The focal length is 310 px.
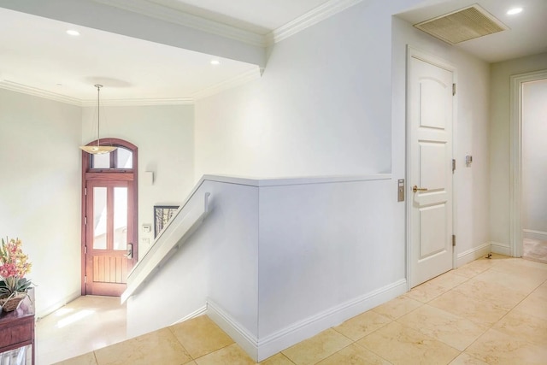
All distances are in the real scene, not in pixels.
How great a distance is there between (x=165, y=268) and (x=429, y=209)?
8.33 ft

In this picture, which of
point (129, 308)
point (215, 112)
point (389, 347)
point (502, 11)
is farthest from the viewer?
point (215, 112)

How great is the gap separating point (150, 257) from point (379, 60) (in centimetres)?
267

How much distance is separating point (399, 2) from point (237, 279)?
2371 millimetres

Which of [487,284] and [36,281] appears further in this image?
[36,281]

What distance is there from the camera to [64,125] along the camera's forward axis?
5.57 meters

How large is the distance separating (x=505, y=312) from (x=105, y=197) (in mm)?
6288

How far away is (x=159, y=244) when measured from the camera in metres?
2.73

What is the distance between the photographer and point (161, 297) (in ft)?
9.96

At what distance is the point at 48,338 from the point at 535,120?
8173mm

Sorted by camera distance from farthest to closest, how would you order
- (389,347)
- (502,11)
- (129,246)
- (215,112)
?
(129,246)
(215,112)
(502,11)
(389,347)

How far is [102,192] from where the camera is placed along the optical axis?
605cm

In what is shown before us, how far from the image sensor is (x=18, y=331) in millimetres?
3121

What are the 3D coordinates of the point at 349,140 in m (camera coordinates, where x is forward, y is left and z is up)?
(2.82, -0.69, 0.38)

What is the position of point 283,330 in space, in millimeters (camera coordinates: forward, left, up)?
(1814, -57, -863)

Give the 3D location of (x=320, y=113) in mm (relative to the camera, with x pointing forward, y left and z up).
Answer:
(3123, -468, 695)

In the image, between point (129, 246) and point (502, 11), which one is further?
point (129, 246)

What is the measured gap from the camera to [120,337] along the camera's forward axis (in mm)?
4863

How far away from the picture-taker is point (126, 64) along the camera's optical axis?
3709mm

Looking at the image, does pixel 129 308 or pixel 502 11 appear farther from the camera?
pixel 129 308

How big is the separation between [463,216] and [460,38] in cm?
181

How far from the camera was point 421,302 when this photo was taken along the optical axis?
2441 mm

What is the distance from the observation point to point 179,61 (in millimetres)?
3652
